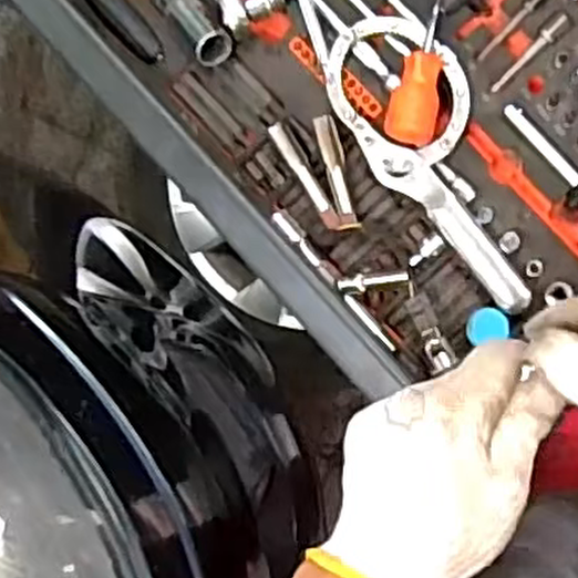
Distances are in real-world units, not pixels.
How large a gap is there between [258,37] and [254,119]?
0.058 m

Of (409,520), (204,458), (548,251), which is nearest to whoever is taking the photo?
(409,520)

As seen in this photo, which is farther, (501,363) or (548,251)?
(548,251)

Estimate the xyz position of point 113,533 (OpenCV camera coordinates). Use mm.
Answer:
(-121, 173, 631)

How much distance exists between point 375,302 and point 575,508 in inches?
7.88

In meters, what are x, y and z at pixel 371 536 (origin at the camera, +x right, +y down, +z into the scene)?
(0.041, 0.120, 0.415)

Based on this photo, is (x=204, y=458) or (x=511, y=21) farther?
(x=204, y=458)

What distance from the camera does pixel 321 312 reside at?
0.587 m

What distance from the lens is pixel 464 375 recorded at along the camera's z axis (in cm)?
41.9

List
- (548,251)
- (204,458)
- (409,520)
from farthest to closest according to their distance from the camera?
(204,458), (548,251), (409,520)

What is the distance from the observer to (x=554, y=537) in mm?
473

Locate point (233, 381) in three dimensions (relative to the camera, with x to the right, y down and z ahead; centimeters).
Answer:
(-5.4, 9.4, 89.1)

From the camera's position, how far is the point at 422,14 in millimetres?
589

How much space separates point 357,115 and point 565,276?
18.1 centimetres

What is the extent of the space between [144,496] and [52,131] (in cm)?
106.1

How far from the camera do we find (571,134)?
1.840 feet

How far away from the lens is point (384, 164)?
58.9 centimetres

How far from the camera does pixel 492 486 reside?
398mm

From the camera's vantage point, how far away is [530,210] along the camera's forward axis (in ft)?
1.888

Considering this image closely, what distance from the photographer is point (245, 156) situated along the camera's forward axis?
25.02 inches

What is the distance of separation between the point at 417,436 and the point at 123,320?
720mm

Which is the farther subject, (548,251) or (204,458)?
(204,458)

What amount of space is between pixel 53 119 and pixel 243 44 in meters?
1.025
